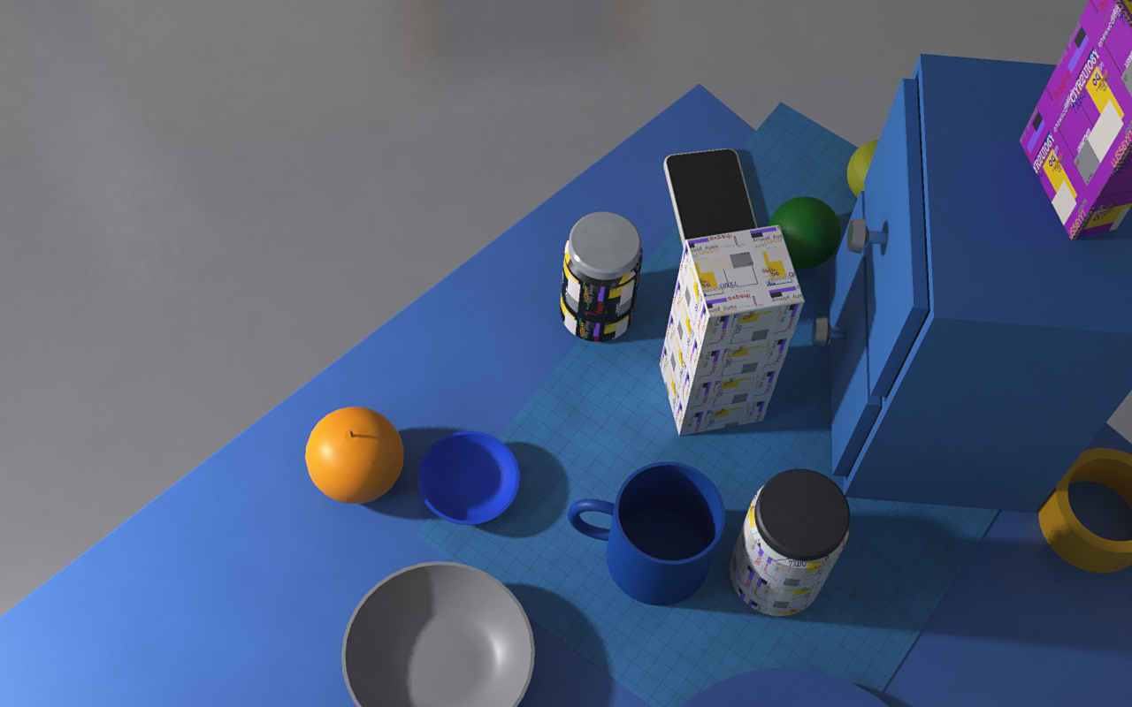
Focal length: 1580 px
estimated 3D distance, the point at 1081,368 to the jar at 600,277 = 40 cm
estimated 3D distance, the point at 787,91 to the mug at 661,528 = 124 cm
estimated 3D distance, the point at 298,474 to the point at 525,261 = 29 cm
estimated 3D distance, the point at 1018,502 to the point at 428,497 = 51 cm
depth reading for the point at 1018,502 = 136 cm
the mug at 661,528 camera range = 134 cm
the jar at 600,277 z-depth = 133 cm
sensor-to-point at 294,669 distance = 128 cm
